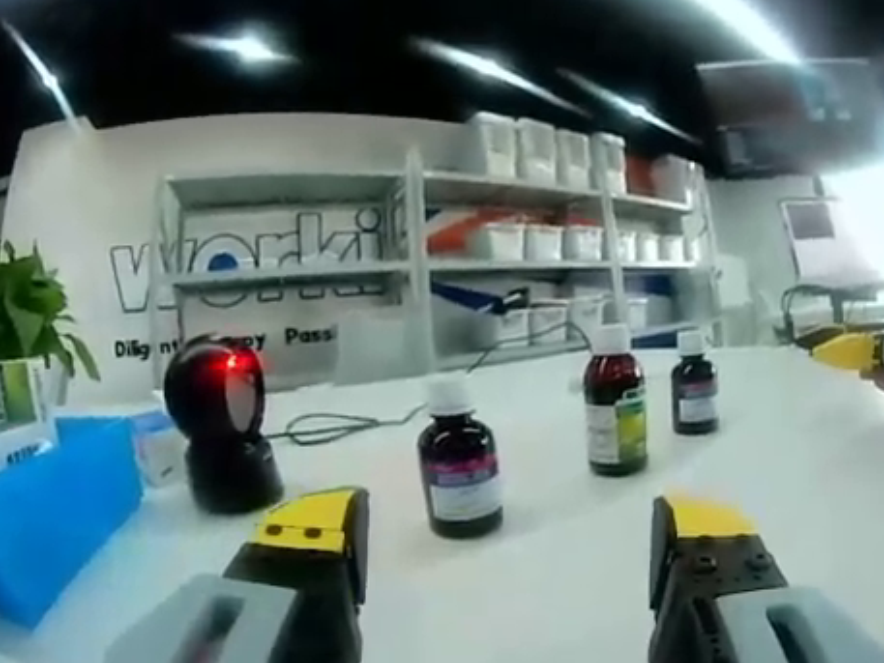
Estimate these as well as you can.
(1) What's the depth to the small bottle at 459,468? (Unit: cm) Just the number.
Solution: 22.0
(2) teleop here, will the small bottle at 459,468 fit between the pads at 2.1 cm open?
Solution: No
